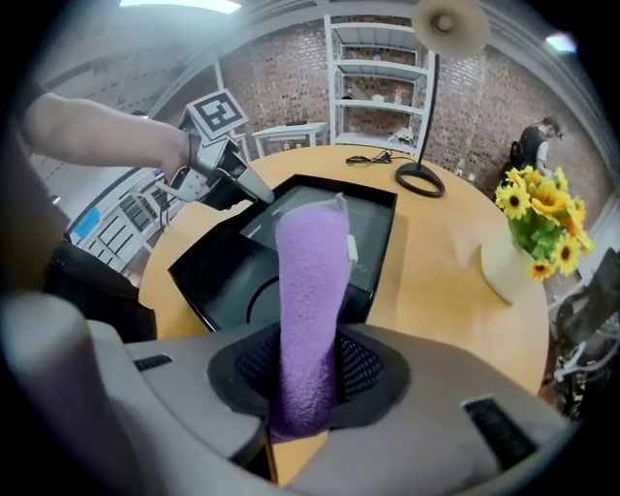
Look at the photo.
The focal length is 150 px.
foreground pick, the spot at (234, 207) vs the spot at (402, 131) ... the spot at (234, 207)
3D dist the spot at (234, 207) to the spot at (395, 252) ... 314 mm
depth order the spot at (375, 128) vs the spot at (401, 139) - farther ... the spot at (375, 128)
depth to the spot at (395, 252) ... 192 mm
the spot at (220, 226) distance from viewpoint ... 217 mm
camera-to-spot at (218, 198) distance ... 222 mm
